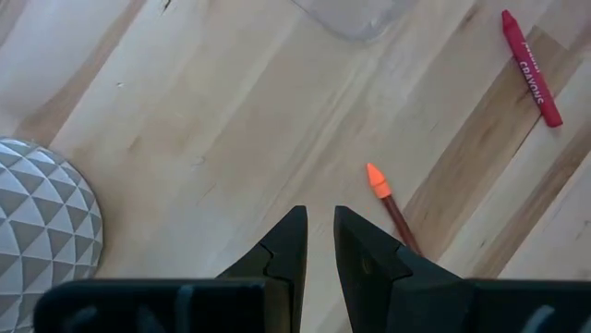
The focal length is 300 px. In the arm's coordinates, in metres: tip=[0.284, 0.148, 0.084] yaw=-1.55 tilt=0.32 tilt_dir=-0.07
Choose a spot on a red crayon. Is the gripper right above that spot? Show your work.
Red crayon: pixel (520, 47)
Spot straight below the gripper: (308, 193)
Offset right in the picture ≈ 0.145 m
Offset up in the picture ≈ 0.100 m
Picture right, in the arm's axes = (cos(yaw), sin(yaw)) = (cos(-1.55), sin(-1.55)) = (0.021, -1.000)
Picture up, in the arm's axes = (-sin(yaw), cos(yaw)) = (1.000, 0.021)
Move = offset right × picture right + offset up × picture up = 0.145 × (0.021, -1.000) + 0.100 × (1.000, 0.021) = (0.103, -0.143) m
Target = tip + move = (0.284, 0.148) + (0.103, -0.143) = (0.387, 0.005) m
Length of the move = √(0.103² + (-0.143)²) = 0.176 m
Lined up (within 0.02 m)? 0.176 ≥ 0.02, so no
